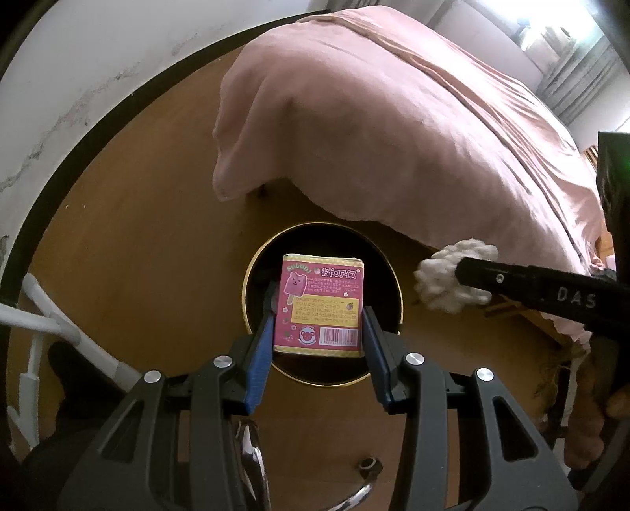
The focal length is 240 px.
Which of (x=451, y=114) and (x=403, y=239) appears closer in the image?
(x=451, y=114)

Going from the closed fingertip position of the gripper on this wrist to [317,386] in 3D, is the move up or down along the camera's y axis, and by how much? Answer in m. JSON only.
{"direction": "down", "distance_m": 0.139}

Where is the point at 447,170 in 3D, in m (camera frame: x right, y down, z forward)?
(0.176, -0.114, 0.277)

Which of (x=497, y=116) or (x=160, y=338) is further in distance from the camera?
(x=497, y=116)

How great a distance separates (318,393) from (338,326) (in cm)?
49.5

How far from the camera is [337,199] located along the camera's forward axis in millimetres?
380

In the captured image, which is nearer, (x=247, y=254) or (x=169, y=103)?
(x=247, y=254)

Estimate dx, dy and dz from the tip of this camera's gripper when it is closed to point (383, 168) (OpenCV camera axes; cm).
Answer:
(9.0, -15.1, 16.9)

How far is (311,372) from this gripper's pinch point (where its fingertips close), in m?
0.22

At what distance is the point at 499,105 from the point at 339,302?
52.39 inches

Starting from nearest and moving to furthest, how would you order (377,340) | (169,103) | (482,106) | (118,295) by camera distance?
1. (377,340)
2. (118,295)
3. (482,106)
4. (169,103)

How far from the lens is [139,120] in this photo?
1.987ft

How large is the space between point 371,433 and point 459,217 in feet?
1.88

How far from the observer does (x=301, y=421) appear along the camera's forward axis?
47.6 centimetres

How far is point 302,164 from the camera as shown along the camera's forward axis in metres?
0.35

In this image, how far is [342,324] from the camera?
116 millimetres

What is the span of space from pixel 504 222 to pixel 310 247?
1.138ft

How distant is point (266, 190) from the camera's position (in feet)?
2.17

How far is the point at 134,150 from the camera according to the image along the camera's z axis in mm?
566

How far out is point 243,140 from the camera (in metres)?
0.28

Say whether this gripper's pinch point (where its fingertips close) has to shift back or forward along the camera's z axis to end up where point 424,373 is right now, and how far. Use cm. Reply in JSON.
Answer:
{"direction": "back", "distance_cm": 6.5}

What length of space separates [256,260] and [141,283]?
0.38m

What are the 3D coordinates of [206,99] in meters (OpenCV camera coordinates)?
(-0.428, -0.606, 0.724)

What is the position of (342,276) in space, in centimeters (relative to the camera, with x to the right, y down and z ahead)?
(1.3, 1.1, 12.5)

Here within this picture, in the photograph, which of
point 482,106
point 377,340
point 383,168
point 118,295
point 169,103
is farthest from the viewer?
point 169,103

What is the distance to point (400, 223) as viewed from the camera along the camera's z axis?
41.0 centimetres

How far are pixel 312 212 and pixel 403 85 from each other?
43.9 cm
